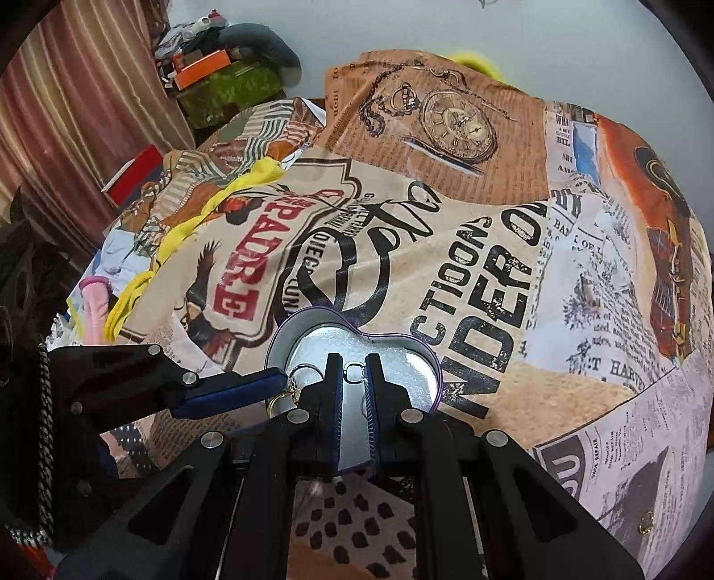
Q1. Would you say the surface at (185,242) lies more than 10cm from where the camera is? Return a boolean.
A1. true

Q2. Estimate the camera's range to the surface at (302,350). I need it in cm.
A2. 16.6cm

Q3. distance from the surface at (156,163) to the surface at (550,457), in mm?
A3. 1267mm

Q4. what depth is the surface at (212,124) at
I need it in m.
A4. 1.184m

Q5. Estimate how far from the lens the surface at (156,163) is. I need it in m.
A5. 0.801m

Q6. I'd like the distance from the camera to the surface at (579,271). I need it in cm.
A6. 16.5cm

